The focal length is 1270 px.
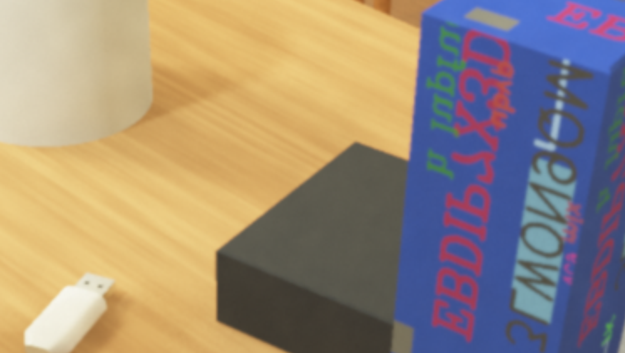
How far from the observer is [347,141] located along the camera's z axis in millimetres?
581

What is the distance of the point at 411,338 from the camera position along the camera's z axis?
0.921 feet

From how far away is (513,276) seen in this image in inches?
10.08

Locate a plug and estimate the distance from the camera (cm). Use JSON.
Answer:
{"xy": [69, 318], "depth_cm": 45.1}

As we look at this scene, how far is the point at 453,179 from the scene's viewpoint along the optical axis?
255 millimetres

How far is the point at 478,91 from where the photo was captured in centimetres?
24.2

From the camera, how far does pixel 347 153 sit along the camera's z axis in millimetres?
507

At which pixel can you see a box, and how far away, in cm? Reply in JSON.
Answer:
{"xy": [516, 285], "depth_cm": 25.6}

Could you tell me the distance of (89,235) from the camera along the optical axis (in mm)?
511

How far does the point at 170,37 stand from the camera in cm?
66.3
